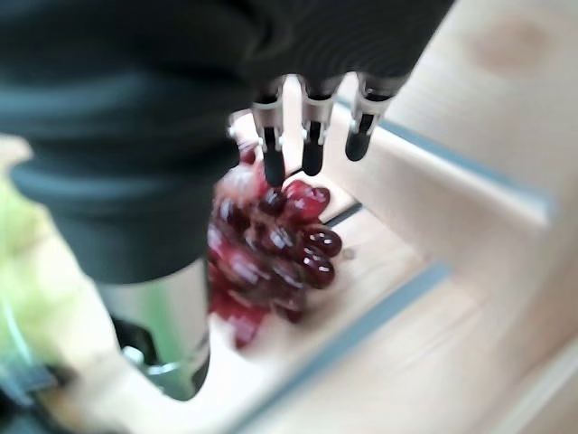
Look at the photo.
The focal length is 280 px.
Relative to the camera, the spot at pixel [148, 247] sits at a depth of 6 centimeters.
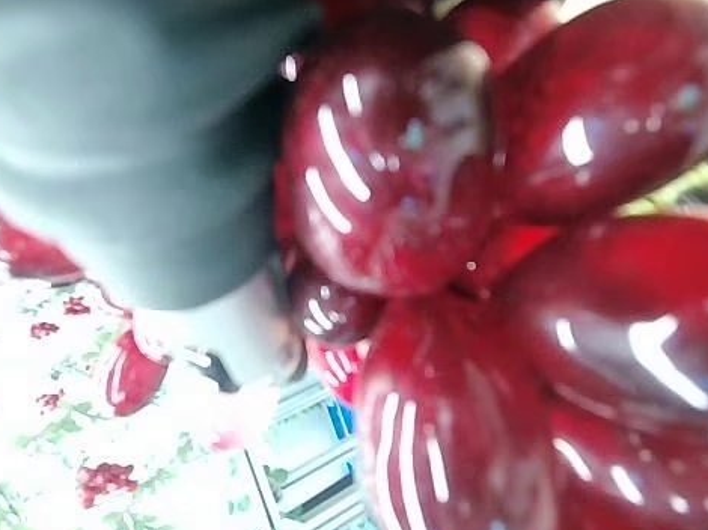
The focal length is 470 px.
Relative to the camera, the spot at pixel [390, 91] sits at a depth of 5 centimeters.
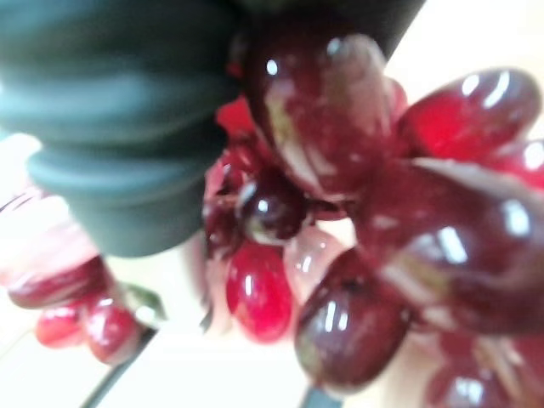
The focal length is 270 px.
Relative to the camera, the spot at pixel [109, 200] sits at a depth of 6 centimeters.
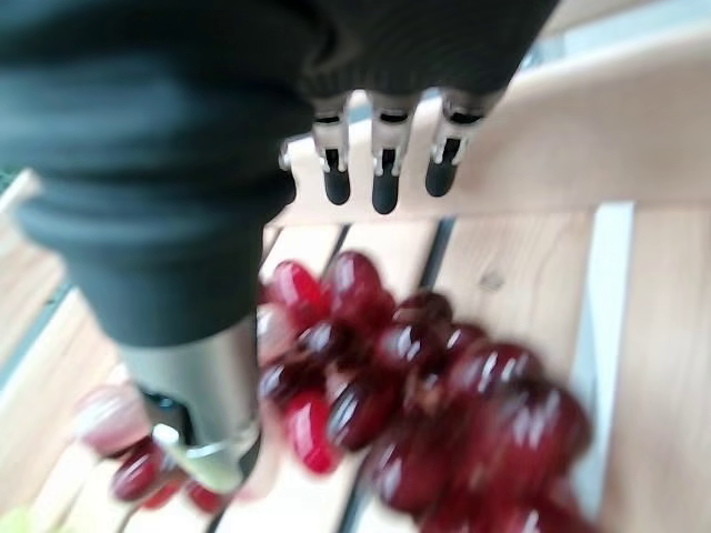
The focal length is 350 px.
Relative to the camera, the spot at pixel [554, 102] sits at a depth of 13 centimeters.
